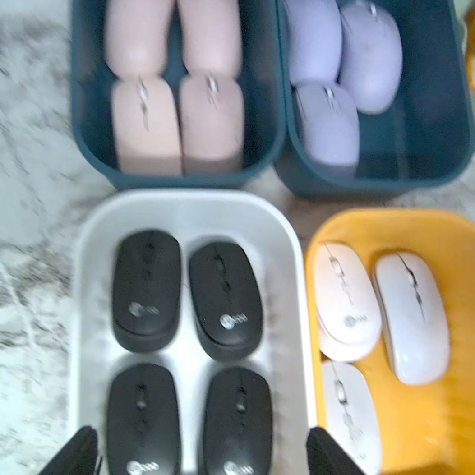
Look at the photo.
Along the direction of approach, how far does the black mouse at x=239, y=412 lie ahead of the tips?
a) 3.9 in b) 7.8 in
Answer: a)
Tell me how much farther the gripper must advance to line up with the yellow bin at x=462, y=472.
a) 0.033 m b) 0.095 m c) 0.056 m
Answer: b)
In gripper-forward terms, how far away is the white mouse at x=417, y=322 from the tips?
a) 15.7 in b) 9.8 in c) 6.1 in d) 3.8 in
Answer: c)
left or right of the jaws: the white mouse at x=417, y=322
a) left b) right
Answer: b)
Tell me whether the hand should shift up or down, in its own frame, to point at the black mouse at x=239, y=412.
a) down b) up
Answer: a)
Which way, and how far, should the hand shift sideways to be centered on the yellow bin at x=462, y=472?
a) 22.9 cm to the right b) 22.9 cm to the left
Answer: a)
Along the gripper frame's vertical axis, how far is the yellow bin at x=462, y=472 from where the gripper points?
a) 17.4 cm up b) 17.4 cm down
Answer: b)
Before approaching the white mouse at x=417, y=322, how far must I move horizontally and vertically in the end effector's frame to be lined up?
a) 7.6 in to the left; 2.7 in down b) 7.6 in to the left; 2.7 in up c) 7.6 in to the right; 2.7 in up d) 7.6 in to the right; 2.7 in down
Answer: d)
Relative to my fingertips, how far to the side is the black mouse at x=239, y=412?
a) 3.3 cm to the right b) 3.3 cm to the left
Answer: a)
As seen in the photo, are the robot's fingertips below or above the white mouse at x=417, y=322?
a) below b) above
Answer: a)
